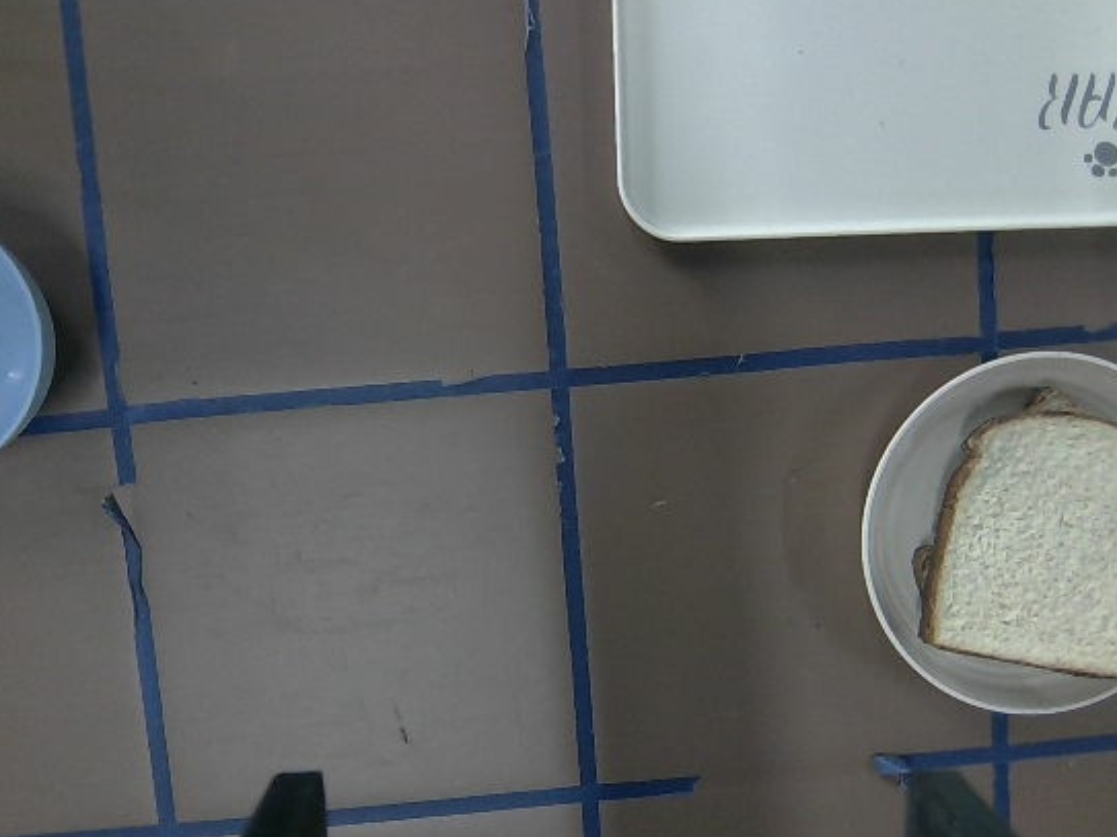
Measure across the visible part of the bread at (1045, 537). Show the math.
Physical size ≈ 14.2 cm
Endpoints: (1019, 661), (1074, 403)
Size in pixels = √((1074 − 1019)² + (661 − 403)²) = 264 px
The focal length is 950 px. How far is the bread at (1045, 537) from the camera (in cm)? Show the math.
Depth = focal length × physical size ÷ size in pixels = 950 × 14.2 ÷ 264 = 51.1 cm
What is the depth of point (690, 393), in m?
0.524
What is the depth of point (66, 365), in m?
0.510
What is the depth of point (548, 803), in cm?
54.3
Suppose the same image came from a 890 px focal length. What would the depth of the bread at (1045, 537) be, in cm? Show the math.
Depth = focal length × physical size ÷ size in pixels = 890 × 14.2 ÷ 264 = 47.9 cm
